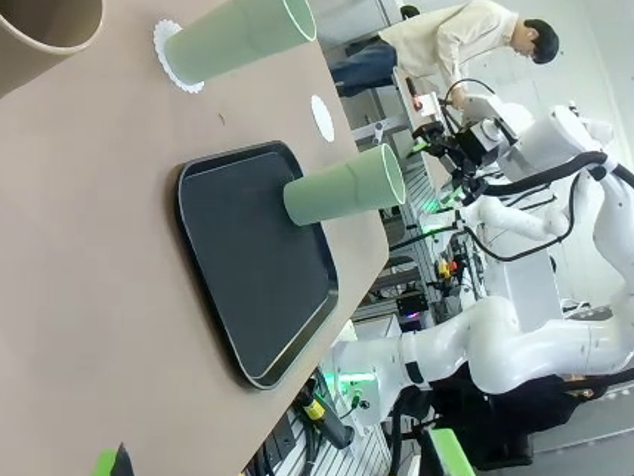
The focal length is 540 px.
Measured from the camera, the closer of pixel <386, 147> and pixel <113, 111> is pixel <113, 111>.
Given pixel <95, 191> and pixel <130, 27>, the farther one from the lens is pixel <130, 27>.
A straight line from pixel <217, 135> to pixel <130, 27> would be 173 mm long.
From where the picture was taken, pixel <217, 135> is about 639 mm away.
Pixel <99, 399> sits 366 mm from the camera.
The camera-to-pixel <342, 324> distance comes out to 838 mm.
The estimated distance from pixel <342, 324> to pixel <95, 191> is 504 mm.
